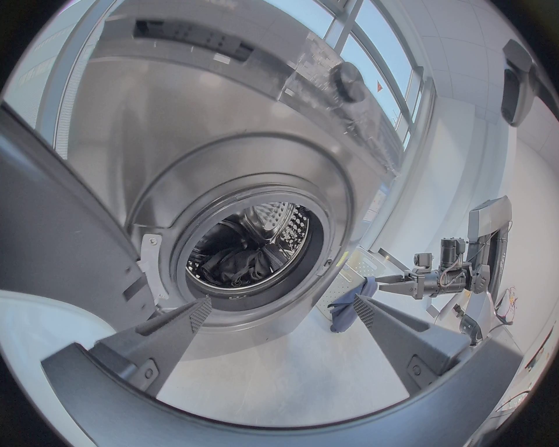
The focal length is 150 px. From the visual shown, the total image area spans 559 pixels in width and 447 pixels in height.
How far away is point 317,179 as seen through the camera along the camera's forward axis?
0.760 ft

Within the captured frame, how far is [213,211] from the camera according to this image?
0.174 m

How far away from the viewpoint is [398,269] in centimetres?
181.3

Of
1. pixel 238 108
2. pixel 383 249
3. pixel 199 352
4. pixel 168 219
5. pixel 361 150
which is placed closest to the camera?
pixel 238 108

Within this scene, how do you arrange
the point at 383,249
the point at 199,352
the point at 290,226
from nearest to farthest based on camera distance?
the point at 199,352 < the point at 290,226 < the point at 383,249

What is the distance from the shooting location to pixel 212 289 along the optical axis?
0.331m

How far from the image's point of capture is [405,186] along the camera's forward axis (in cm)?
173.2

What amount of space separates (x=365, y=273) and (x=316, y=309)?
16.58 inches

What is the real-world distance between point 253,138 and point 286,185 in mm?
81

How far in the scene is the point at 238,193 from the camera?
17.9 centimetres

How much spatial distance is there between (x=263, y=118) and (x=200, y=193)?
0.108 m

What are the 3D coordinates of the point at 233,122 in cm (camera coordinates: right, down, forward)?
(-4.6, -10.0, 13.0)

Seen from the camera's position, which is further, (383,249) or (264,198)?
(383,249)

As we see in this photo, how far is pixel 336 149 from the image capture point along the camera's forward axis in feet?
0.669

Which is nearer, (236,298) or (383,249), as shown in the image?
(236,298)

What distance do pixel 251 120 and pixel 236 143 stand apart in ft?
0.096

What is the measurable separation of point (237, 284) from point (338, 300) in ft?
1.742

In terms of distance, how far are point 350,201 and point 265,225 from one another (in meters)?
0.394

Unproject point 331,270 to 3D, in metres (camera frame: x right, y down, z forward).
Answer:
(0.151, 0.138, 0.416)

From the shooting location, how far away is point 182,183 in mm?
144

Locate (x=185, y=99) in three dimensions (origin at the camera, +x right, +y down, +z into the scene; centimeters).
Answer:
(-8.4, -11.1, 9.8)

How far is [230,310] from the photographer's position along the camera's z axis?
1.026ft

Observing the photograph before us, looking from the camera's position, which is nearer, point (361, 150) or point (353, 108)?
point (353, 108)
